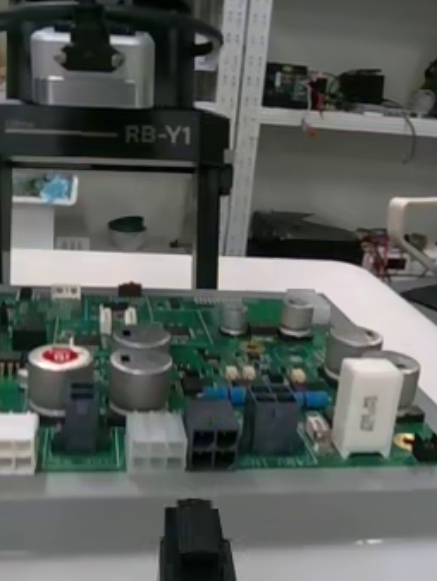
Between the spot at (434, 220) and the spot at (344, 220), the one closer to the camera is the spot at (434, 220).
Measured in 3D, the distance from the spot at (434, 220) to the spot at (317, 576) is 1.79 m.
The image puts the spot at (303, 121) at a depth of 2.57 m.
